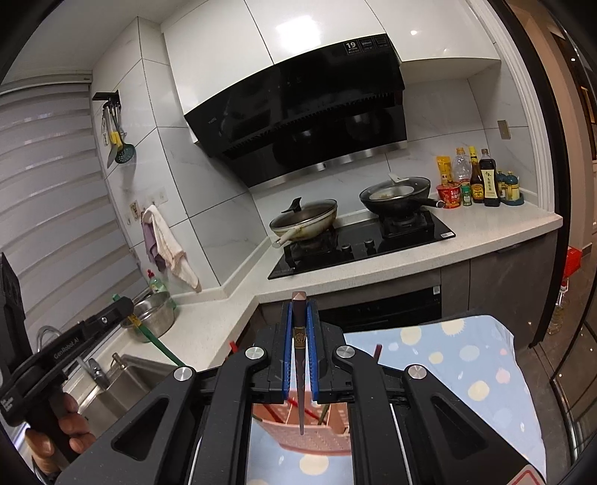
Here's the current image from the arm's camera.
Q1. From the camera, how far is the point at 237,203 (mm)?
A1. It's roughly 1158 millimeters from the lens.

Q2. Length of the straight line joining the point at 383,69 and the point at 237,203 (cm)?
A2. My estimate is 93.0 centimeters.

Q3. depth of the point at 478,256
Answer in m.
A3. Its depth is about 0.618 meters.

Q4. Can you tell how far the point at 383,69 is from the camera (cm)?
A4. About 61.6 centimeters.

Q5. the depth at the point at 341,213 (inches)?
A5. Estimated at 49.8 inches.

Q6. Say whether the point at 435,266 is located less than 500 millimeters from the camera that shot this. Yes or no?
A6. No

